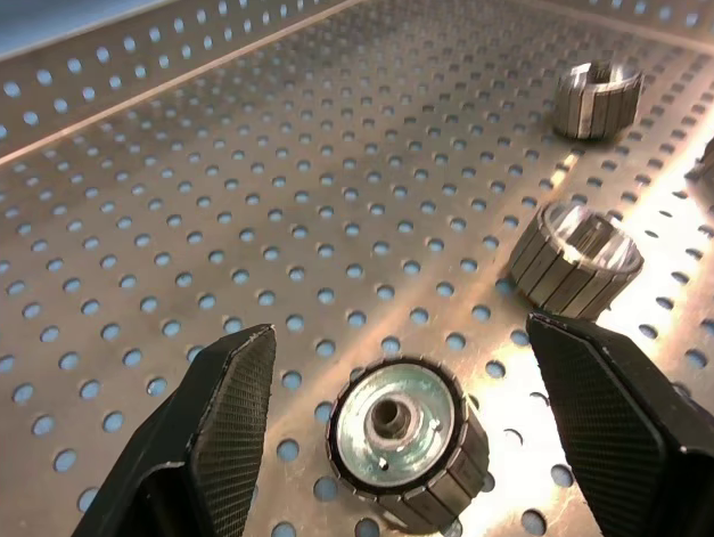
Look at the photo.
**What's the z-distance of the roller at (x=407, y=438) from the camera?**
In camera coordinates, the roller at (x=407, y=438) has a depth of 4.6 inches.

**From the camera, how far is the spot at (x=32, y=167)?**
Measured from the camera, the spot at (x=32, y=167) is 8.6 inches away.

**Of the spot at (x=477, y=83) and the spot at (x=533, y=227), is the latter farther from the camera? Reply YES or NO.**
NO

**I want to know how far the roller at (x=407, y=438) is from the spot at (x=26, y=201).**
distance from the roller at (x=407, y=438) to the spot at (x=26, y=201) is roughly 7.9 inches

